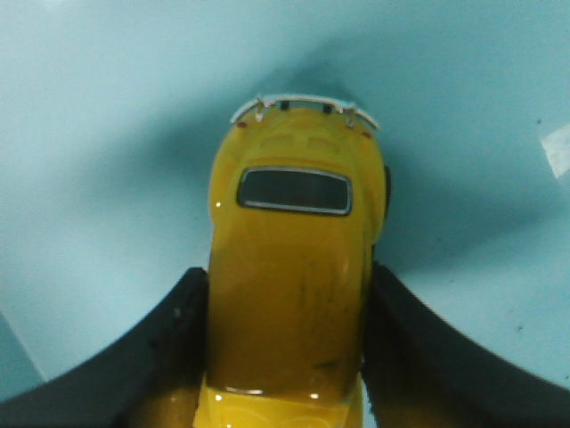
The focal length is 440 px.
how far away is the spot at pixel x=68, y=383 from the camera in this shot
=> 62 mm
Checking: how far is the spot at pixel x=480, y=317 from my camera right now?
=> 137 mm
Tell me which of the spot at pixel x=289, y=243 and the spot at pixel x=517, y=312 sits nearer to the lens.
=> the spot at pixel x=289, y=243
